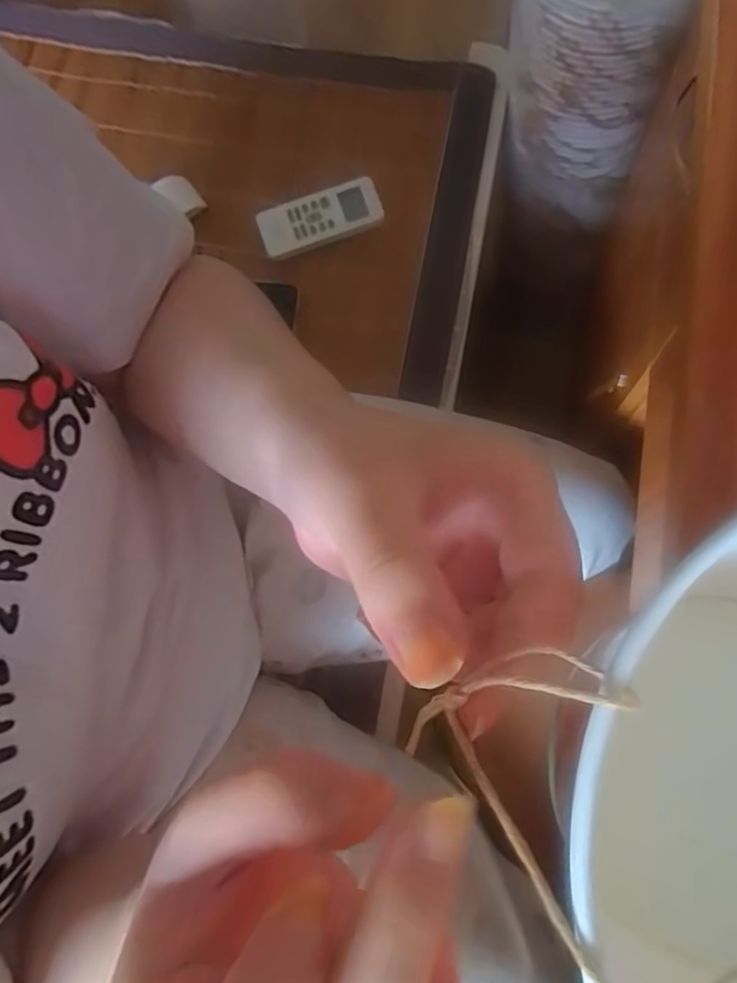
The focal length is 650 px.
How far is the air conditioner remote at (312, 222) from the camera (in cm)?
69.5
